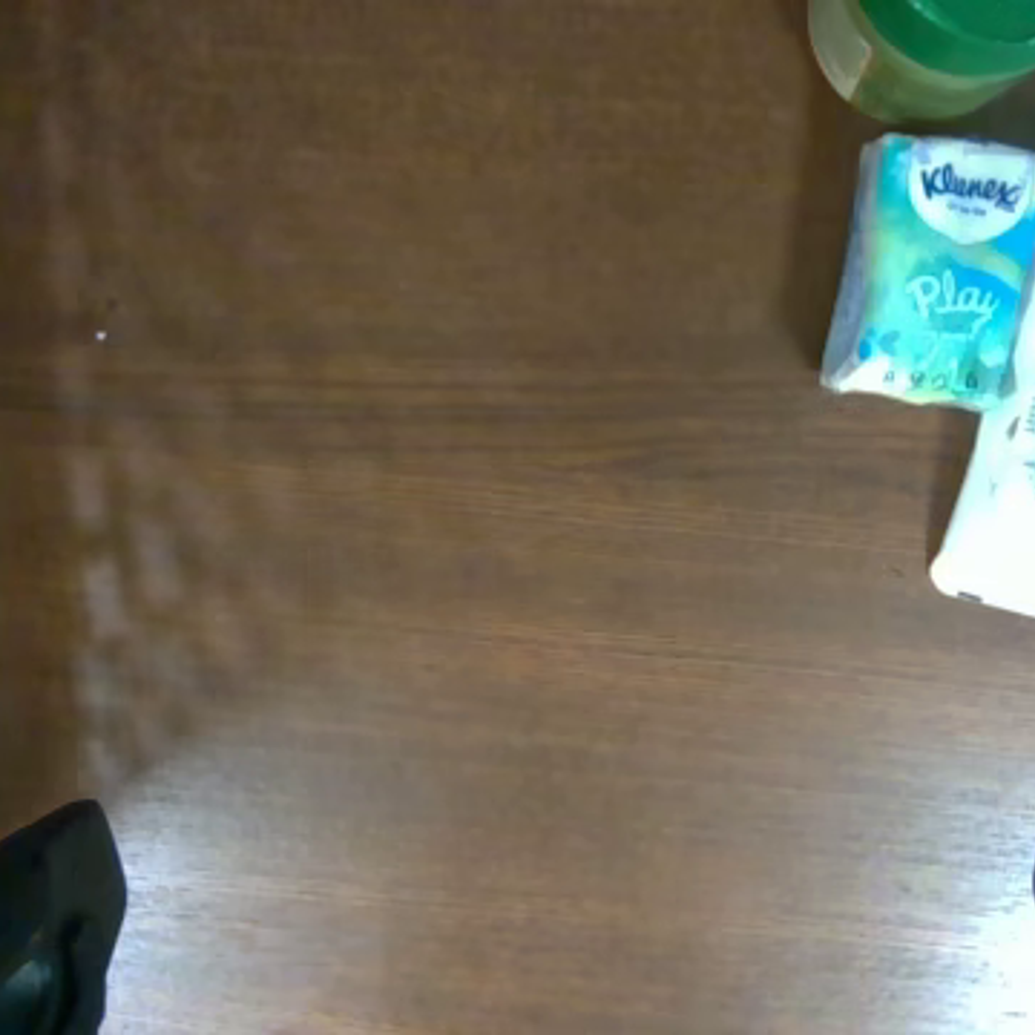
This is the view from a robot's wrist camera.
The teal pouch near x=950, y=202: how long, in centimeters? 7.3cm
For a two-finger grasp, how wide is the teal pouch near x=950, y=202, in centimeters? 4.9cm
